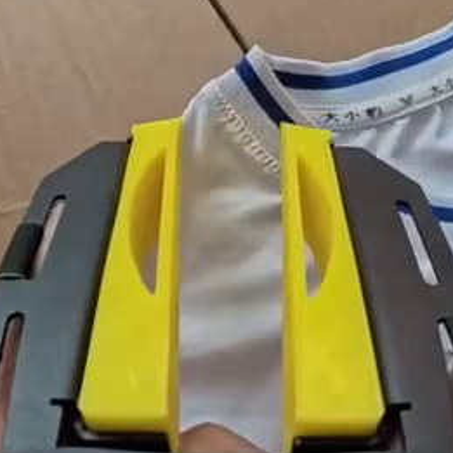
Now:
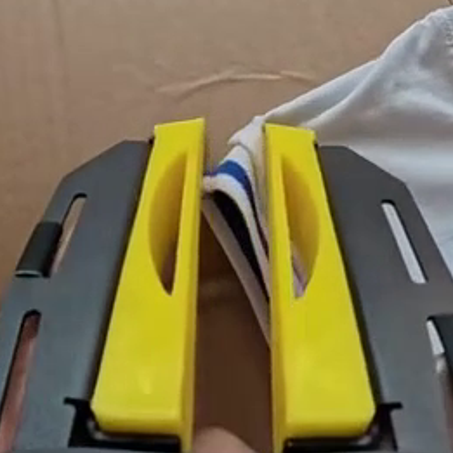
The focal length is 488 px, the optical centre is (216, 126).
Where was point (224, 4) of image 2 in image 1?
out of view
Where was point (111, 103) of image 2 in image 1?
out of view
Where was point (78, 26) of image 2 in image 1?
out of view
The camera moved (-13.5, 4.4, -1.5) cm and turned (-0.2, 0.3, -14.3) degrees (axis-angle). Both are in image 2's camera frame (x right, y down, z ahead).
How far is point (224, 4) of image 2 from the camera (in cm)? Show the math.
Match in image 1: out of view, so can't triangulate
Depth by eye ~ 28.4 cm
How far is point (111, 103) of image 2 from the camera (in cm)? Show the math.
Match in image 1: out of view, so can't triangulate
Depth by eye ~ 25.3 cm
